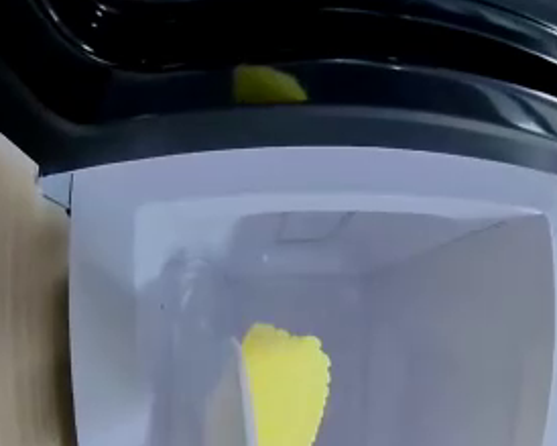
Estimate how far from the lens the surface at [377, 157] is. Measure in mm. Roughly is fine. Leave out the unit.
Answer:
107
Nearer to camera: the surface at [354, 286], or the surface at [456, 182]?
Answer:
surface at [456, 182]
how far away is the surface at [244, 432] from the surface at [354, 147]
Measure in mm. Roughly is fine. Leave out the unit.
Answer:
94
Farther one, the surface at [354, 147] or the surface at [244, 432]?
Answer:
surface at [354, 147]
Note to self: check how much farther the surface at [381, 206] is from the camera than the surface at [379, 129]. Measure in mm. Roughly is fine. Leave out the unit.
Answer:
34
